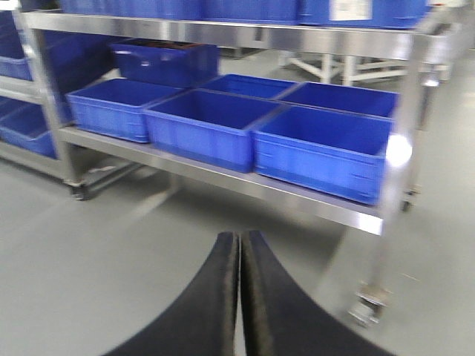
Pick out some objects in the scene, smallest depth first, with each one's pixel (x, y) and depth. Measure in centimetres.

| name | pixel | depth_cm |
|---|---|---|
| metal shelf rack | [390, 194] | 100.0 |
| blue plastic bin | [341, 154] | 109.0 |
| blue plastic bin | [212, 128] | 127.2 |
| blue plastic bin | [113, 107] | 153.1 |
| blue plastic bin | [364, 101] | 160.6 |
| blue plastic bin | [191, 67] | 172.2 |
| metal shelf rack | [21, 90] | 173.9 |
| blue plastic bin | [234, 84] | 189.4 |
| metal shelf rack | [47, 165] | 192.5 |
| blue plastic bin | [25, 127] | 217.6 |

